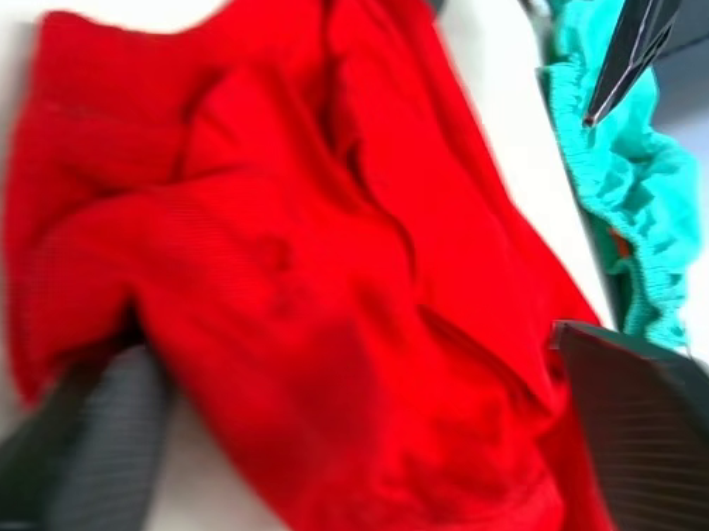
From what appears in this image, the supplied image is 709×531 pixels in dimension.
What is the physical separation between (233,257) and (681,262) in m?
0.371

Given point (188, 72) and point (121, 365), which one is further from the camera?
point (188, 72)

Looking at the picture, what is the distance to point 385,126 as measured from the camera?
16.4 cm

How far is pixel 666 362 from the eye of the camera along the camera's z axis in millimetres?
74

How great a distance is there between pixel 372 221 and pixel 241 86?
0.163ft

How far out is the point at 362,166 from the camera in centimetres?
15.2

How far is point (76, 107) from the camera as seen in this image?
92mm

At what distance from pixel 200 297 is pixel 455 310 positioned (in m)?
0.096

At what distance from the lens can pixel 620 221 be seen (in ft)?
1.263

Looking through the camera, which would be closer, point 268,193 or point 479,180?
point 268,193

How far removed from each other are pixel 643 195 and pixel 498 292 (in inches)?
10.79

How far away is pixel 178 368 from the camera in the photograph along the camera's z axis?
8.2 centimetres

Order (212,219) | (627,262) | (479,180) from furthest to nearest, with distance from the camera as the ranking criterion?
(627,262), (479,180), (212,219)

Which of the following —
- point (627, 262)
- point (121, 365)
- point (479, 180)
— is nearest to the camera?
point (121, 365)

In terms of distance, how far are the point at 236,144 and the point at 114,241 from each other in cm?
4.1

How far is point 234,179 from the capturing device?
0.106m

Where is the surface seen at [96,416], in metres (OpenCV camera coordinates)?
(-0.031, 0.018, 0.064)

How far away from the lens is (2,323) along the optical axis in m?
0.079

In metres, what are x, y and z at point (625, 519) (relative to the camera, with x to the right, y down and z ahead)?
(0.038, 0.036, 0.077)

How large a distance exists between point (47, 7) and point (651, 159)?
0.416 m

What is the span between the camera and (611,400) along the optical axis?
83 millimetres

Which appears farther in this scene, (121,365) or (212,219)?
(212,219)

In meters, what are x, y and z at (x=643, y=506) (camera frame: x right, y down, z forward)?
(0.039, 0.033, 0.074)
